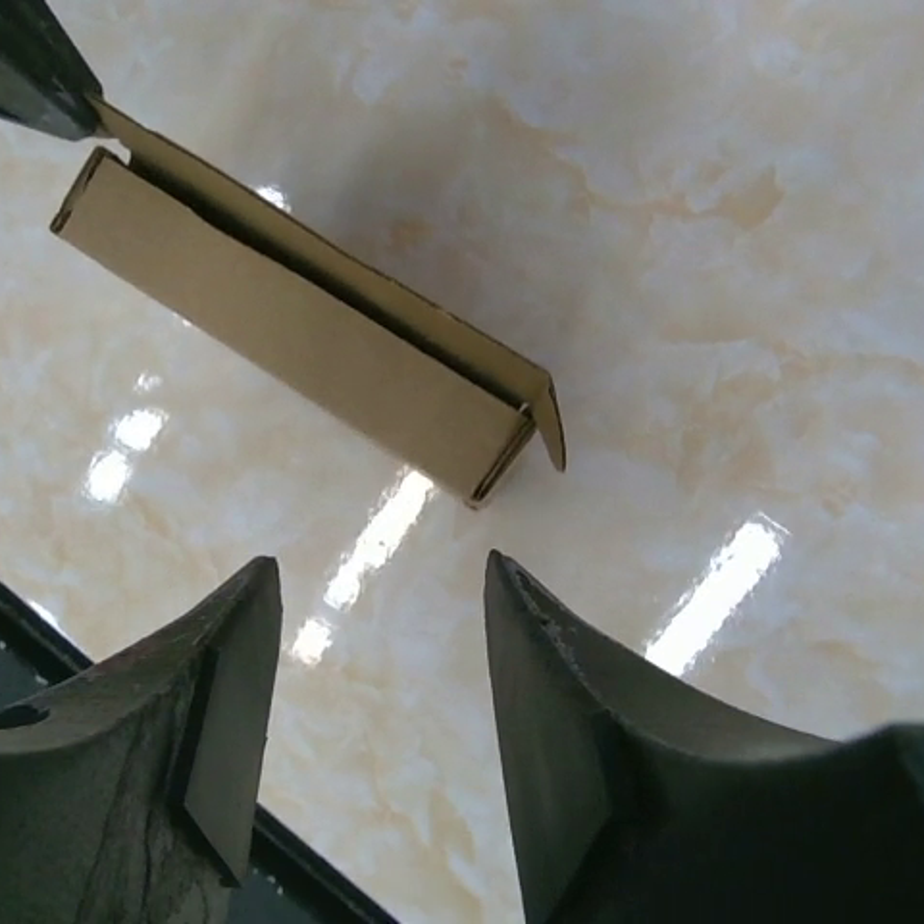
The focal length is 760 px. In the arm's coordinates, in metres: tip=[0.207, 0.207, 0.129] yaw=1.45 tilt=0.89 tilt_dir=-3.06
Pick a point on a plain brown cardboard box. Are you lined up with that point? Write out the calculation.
Plain brown cardboard box: pixel (339, 332)
Spot straight below the gripper: (467, 525)
Error right in the image ~ -0.018 m
Error up in the image ~ 0.052 m
Image right, in the arm's axes = (cos(yaw), sin(yaw)) = (cos(1.45), sin(1.45)) = (0.121, 0.993)
Image up, in the arm's axes = (-sin(yaw), cos(yaw)) = (-0.993, 0.121)
Move = error right * image right + error up * image up = -0.018 * (0.121, 0.993) + 0.052 * (-0.993, 0.121) = (-0.054, -0.012) m
Target = tip + move = (0.207, 0.207) + (-0.054, -0.012) = (0.153, 0.195) m
Length of the move = sqrt((-0.054)**2 + (-0.012)**2) = 0.055 m
Lined up (within 0.02 m)? 0.055 >= 0.02, so no
